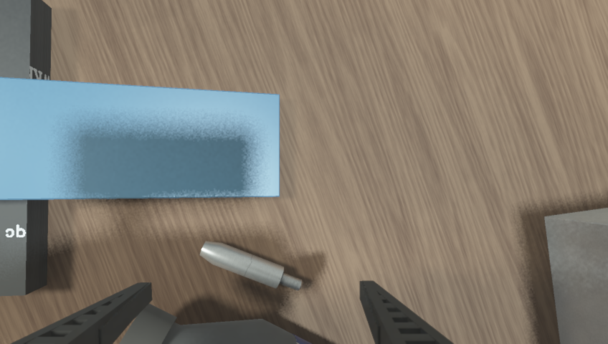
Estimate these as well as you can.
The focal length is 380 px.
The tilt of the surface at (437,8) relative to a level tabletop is 0 deg.
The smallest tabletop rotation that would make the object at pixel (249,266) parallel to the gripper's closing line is 23 deg.
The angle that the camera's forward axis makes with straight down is 7 deg.
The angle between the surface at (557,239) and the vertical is 0 deg.
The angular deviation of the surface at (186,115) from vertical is 81 deg.
